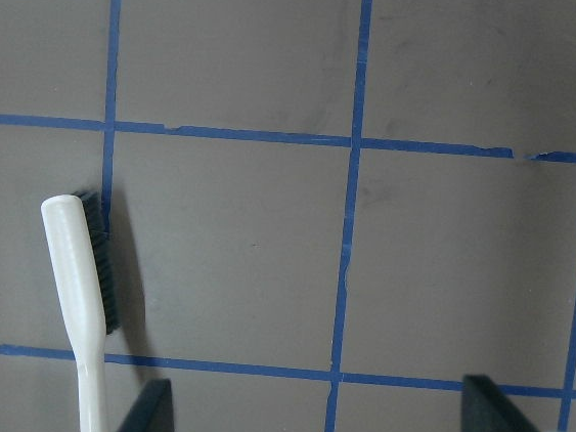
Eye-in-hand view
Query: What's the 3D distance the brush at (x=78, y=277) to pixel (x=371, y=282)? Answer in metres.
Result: 0.279 meters
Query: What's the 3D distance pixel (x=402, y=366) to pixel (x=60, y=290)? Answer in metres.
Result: 0.340 meters
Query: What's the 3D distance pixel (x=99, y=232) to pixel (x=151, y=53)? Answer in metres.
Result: 0.185 meters
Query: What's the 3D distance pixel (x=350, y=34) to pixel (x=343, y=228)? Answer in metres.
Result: 0.188 meters
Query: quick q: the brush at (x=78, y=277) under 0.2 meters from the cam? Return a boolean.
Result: false
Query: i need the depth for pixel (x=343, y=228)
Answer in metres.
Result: 0.475 meters
